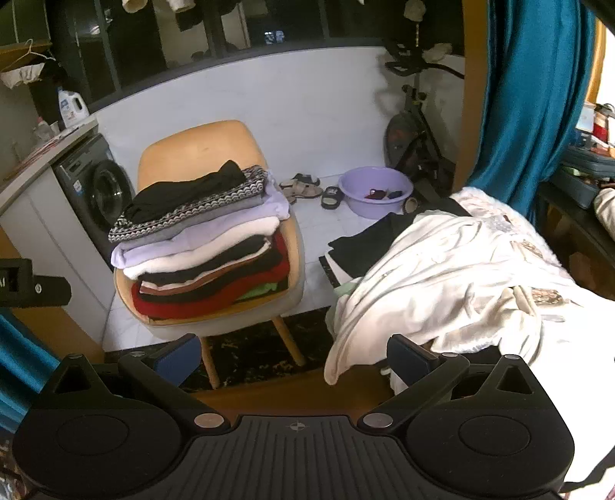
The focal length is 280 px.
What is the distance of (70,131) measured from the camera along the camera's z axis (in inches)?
49.09

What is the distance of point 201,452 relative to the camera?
4.6cm

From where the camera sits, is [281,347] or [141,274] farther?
[281,347]

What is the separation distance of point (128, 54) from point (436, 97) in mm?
2184

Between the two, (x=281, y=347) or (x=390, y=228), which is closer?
(x=390, y=228)

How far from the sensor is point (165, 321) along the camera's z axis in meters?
0.75

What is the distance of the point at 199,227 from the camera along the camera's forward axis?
0.68 m

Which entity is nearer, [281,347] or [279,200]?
[279,200]

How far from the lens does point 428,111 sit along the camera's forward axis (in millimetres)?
1687

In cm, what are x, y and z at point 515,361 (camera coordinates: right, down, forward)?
(7.2, 2.9, 7.0)

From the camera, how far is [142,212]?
68.5cm

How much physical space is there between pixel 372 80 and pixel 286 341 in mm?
1880

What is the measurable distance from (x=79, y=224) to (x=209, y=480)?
173.1 cm

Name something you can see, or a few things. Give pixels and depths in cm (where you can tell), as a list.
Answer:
- round lilac plastic basin (375, 192)
- chair (200, 146): 85.9 cm
- cream-white garment (442, 277): 50.0 cm

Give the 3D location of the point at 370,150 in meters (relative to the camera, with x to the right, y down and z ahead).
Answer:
(0.608, -0.967, 2.106)

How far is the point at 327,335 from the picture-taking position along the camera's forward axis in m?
1.19

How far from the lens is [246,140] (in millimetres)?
877

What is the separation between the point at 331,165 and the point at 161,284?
179.1cm
